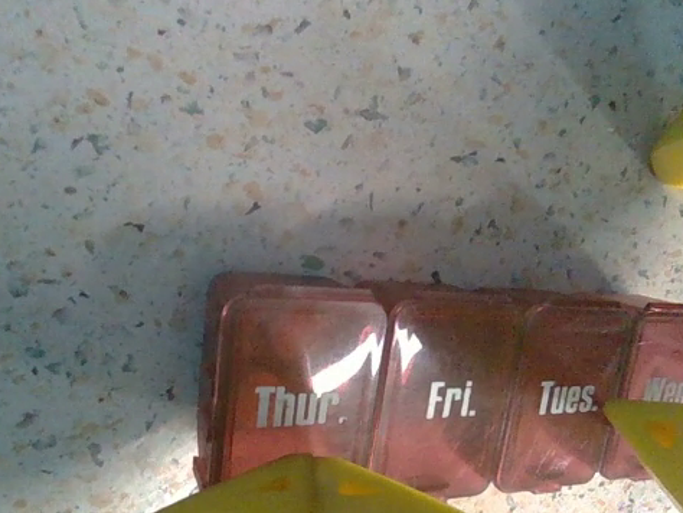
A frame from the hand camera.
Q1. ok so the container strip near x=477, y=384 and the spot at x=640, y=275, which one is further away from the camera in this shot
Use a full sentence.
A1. Between the container strip near x=477, y=384 and the spot at x=640, y=275, the more distant from the lens is the spot at x=640, y=275.

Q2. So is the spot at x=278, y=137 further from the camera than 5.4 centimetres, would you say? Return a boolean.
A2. true

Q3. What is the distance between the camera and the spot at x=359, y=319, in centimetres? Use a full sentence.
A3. The spot at x=359, y=319 lies at roughly 9.2 centimetres from the camera.

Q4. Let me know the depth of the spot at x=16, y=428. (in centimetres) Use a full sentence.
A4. Measured from the camera, the spot at x=16, y=428 is 9.3 centimetres away.

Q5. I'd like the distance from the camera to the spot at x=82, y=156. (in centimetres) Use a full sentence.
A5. The spot at x=82, y=156 lies at roughly 9.2 centimetres from the camera.

